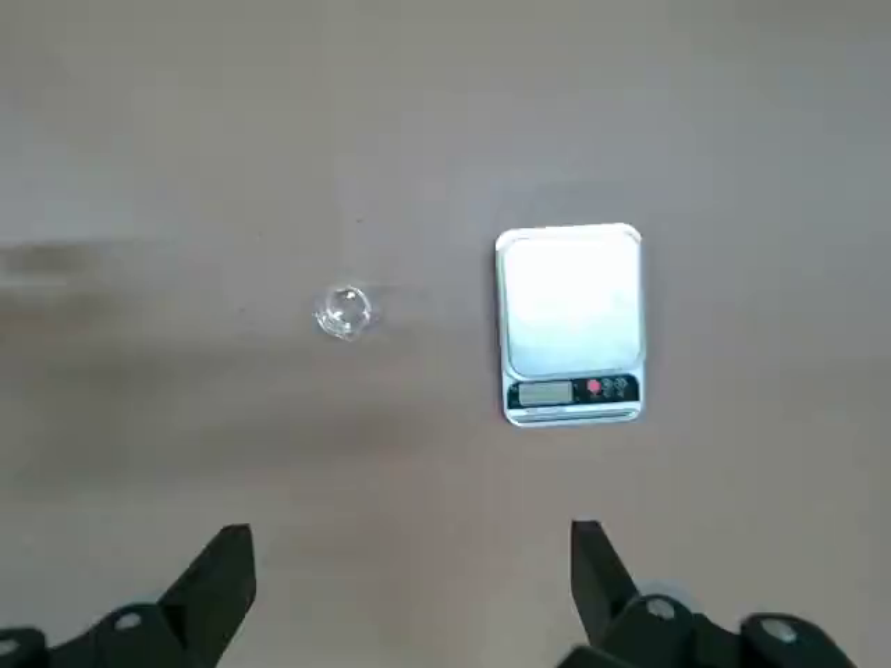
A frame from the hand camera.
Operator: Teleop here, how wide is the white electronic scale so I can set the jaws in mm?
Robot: Roughly 147 millimetres
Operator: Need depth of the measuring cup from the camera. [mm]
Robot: Roughly 567 millimetres
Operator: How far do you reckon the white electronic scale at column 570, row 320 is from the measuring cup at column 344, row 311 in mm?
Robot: Roughly 232 millimetres
